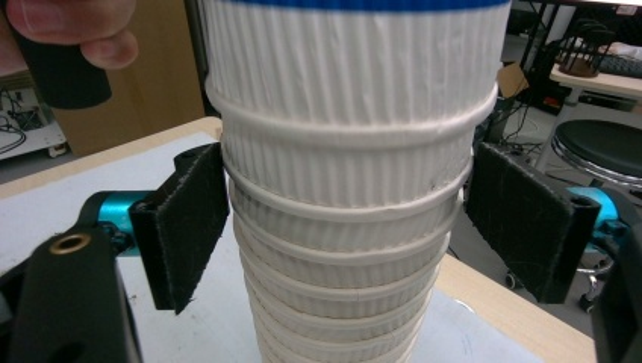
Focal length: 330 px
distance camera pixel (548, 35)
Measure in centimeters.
230.8 centimeters
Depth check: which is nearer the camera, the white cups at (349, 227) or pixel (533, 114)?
the white cups at (349, 227)
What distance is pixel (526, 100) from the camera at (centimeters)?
245.7 centimeters
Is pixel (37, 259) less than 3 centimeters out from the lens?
no
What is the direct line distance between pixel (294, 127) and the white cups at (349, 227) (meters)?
0.028 meters
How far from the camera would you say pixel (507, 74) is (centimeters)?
216.8 centimeters
